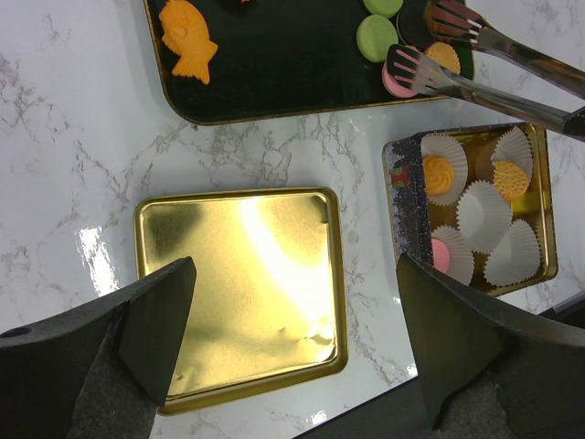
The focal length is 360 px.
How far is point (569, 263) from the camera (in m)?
0.48
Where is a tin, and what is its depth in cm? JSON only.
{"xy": [539, 197], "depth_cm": 38.7}
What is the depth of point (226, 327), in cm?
30.7
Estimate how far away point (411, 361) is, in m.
0.38
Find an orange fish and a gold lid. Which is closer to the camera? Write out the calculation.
Orange fish: at (187, 43), depth ≈ 27.6 cm
Gold lid: at (239, 283), depth ≈ 31.0 cm
Depths: 27.6 < 31.0
Closer: orange fish
